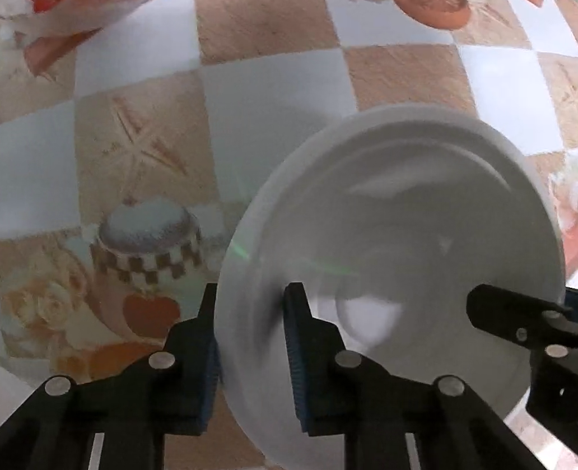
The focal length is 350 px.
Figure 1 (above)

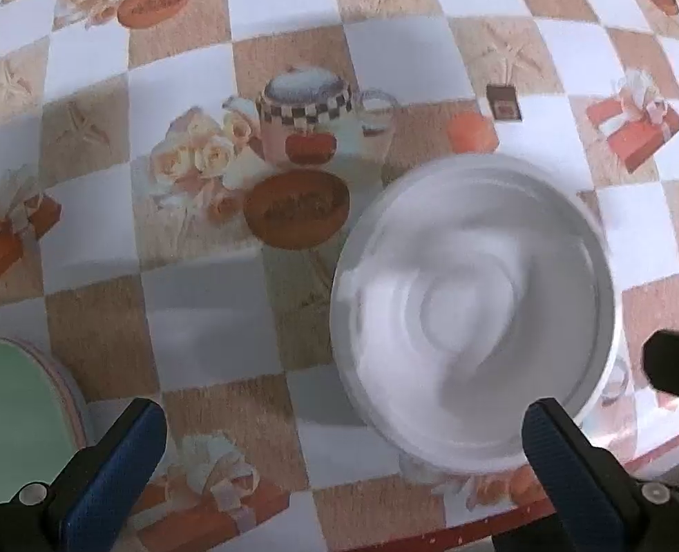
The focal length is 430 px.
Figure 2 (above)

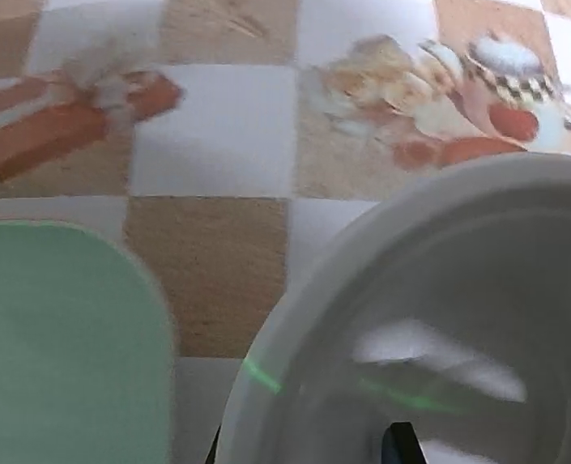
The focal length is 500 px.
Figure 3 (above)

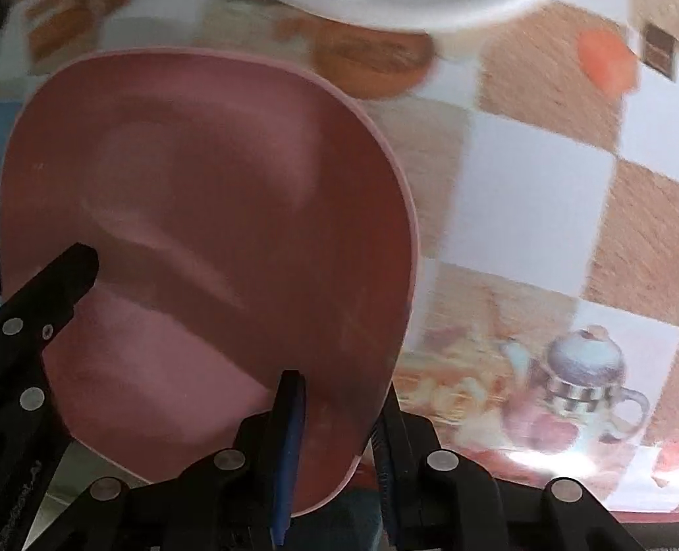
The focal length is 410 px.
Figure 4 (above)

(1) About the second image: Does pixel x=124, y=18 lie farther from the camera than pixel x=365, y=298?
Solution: yes
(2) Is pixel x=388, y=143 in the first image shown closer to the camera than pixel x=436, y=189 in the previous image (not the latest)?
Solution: no
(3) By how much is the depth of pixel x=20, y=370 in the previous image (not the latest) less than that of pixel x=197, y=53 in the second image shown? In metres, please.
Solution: 0.051 m
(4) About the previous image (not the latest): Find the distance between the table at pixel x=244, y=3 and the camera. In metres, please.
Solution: 0.225 m
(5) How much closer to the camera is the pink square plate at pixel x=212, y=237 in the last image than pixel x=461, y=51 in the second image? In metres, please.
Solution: 0.091 m
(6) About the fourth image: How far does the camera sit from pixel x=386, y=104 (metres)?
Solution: 0.193 m
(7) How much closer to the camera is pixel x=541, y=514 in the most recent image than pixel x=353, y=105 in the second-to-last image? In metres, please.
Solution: 0.145 m
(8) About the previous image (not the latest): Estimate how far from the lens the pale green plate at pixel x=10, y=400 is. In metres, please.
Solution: 0.162 m
